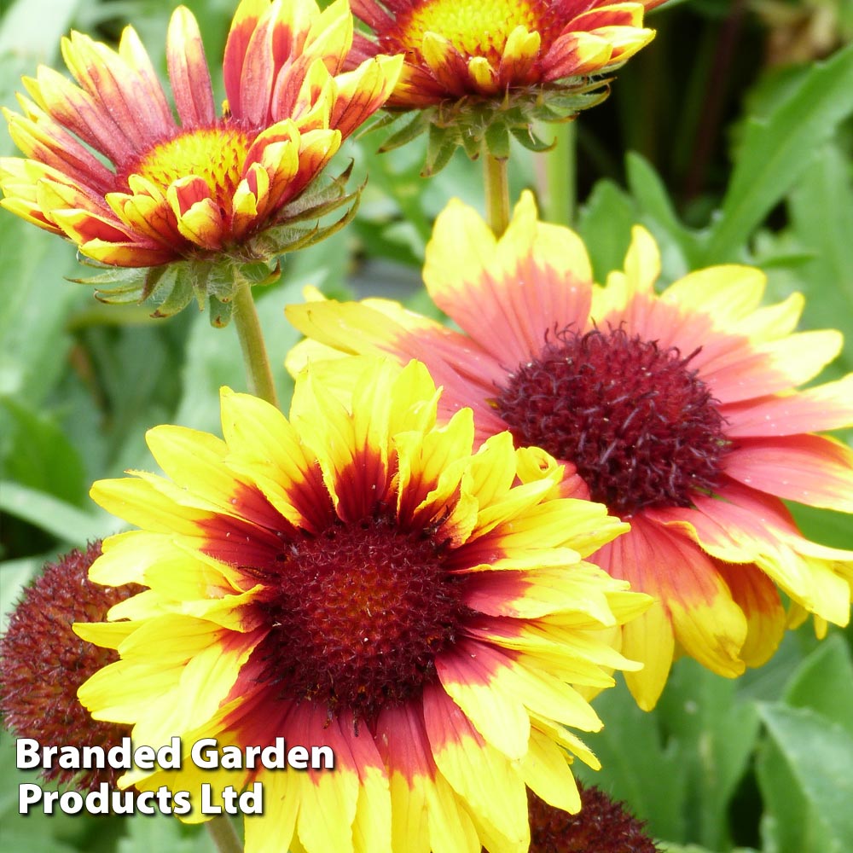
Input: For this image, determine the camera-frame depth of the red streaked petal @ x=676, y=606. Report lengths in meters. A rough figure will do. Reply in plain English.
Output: From where the picture was taken, the red streaked petal @ x=676, y=606 is about 0.22 meters away.
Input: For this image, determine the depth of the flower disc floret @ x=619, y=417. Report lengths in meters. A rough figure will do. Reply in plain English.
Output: From where the picture was taken, the flower disc floret @ x=619, y=417 is about 0.24 meters away.
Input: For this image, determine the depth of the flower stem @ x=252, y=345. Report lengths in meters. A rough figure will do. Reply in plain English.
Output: From where the picture was taken, the flower stem @ x=252, y=345 is about 0.23 meters away.
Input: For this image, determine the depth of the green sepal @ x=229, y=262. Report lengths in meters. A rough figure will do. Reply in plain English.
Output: From where the picture was taken, the green sepal @ x=229, y=262 is about 0.22 meters away.
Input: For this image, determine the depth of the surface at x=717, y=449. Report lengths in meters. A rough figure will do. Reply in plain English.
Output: From where the picture was taken, the surface at x=717, y=449 is about 0.25 meters away.
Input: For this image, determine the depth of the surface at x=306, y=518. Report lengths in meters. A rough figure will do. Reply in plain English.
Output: From where the picture was taken, the surface at x=306, y=518 is about 0.22 meters away.
